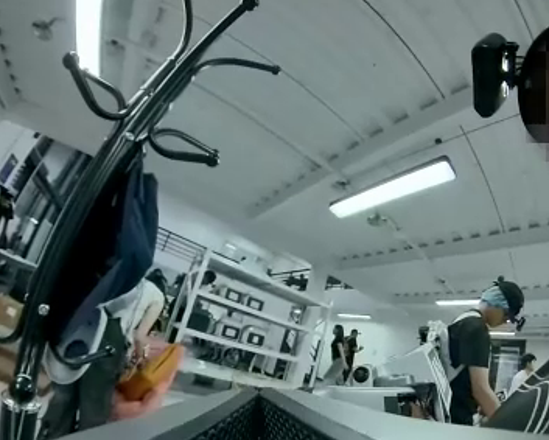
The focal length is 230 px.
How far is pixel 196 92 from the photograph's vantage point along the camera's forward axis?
1985mm

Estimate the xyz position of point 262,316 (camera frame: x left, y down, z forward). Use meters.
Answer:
(0.146, 1.181, 2.713)

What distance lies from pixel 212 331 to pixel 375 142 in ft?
8.041

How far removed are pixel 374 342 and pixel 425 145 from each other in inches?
168.75

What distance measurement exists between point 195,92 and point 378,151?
163.2 centimetres

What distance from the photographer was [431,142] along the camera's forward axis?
177.5cm

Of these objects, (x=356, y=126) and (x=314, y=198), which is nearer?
(x=356, y=126)

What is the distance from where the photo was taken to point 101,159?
0.271 metres

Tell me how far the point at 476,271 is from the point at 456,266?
361 millimetres

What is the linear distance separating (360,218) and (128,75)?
2.878 metres

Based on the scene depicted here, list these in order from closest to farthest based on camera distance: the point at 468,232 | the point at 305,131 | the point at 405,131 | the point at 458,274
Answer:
the point at 405,131
the point at 305,131
the point at 468,232
the point at 458,274

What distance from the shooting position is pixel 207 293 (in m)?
2.340

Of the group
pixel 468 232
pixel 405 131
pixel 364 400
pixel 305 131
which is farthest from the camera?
pixel 468 232

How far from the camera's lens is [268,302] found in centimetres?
297.0

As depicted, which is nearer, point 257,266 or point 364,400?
point 364,400

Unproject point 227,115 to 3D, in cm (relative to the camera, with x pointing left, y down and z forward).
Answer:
(41.8, -98.3, 215.5)

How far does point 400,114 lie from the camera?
1702 mm

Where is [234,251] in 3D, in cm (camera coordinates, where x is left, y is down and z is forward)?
(68.2, 51.5, 390.4)

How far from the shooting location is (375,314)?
4.700 metres

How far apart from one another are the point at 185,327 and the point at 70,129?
9.549 ft

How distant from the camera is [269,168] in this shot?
266.7cm

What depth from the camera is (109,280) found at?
9.07 inches

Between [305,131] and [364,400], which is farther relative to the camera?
[305,131]
